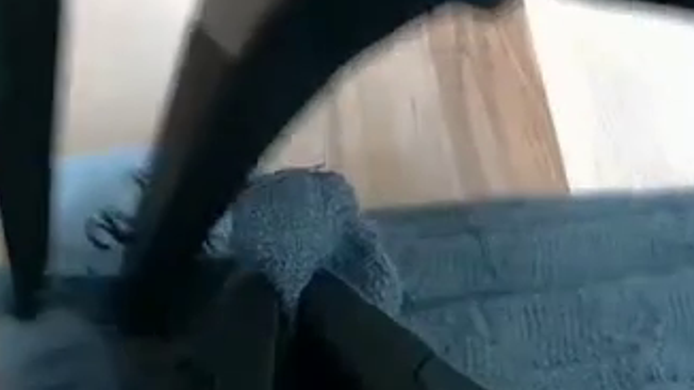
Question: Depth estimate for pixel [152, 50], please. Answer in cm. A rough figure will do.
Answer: 17

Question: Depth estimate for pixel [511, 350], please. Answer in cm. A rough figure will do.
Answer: 15

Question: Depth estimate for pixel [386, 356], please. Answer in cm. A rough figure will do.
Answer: 7

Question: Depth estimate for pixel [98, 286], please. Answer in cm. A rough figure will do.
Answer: 13

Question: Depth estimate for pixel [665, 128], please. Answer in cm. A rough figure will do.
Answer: 22

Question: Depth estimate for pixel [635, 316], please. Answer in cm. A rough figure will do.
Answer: 16

